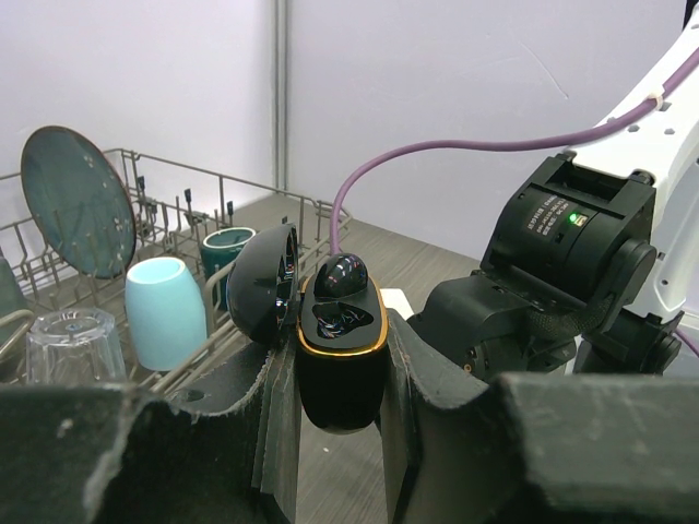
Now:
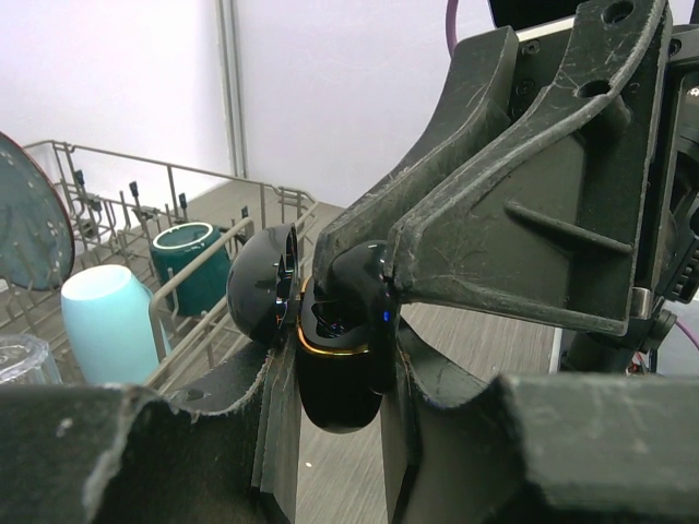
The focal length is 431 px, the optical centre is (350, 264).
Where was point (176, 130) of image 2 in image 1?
[227, 144]
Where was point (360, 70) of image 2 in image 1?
[400, 97]
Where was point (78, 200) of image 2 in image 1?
[137, 202]
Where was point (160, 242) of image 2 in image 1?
[208, 242]
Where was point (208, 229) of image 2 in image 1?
[251, 234]
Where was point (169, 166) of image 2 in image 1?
[221, 176]
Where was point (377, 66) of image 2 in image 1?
[415, 94]
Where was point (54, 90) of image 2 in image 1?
[128, 105]
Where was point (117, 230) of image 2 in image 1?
[169, 232]
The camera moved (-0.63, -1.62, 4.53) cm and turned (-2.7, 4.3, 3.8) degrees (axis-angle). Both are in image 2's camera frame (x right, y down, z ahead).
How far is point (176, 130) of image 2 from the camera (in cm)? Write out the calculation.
Match in image 1: (227, 144)
Lens distortion: small
With the camera's turn undone = (227, 144) rotated by (2.7, -4.3, -3.8) degrees = (180, 128)
Shift in x = 180 − 176 = 4 px, too small to triangulate
Estimated depth ≈ 83.3 cm
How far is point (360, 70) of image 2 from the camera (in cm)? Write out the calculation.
Match in image 1: (400, 97)
Lens distortion: small
With the camera's turn undone = (400, 97) rotated by (2.7, -4.3, -3.8) degrees = (356, 72)
Shift in x = 356 − 360 = -4 px, too small to triangulate
Estimated depth ≈ 77.3 cm
